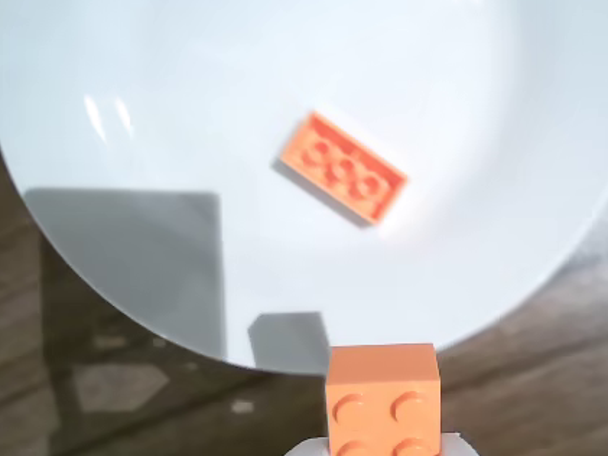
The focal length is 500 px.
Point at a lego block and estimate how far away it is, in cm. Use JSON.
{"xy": [383, 388], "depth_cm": 9.3}
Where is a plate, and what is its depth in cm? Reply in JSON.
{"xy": [168, 32], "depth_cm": 14.7}
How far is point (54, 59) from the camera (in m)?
0.139
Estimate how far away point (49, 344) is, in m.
0.163
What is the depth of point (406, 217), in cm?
14.6
